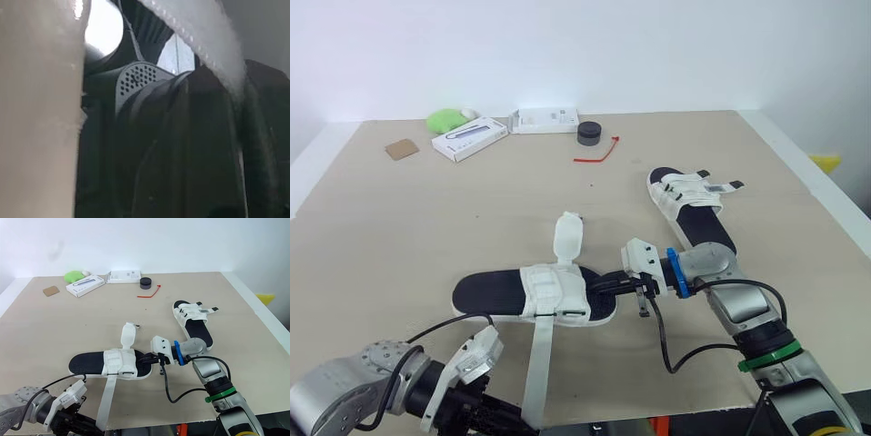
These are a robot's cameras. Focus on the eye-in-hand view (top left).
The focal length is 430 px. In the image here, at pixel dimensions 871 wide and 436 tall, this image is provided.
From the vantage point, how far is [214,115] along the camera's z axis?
7.0 cm

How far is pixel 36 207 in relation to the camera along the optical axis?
104 mm

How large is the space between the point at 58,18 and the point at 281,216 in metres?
0.09

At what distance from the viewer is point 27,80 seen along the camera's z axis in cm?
11.5

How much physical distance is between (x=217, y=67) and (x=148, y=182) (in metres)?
0.02

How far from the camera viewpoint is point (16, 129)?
10.8 cm

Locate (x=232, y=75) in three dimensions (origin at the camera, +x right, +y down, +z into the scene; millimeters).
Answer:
(16, -6, 77)

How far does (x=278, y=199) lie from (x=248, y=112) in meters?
0.02

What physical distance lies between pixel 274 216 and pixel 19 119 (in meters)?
0.07

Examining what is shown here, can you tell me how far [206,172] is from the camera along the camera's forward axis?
0.208 feet

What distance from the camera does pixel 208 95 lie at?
0.07m

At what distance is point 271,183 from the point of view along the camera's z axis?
62 mm

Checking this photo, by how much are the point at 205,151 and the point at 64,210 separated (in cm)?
5.5

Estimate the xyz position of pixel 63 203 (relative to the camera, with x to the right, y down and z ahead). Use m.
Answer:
(-0.019, 0.022, 0.109)

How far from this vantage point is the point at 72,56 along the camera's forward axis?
12.9cm

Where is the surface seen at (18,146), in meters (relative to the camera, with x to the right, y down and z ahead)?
(-0.030, 0.008, 0.107)

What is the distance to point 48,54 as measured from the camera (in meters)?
0.12
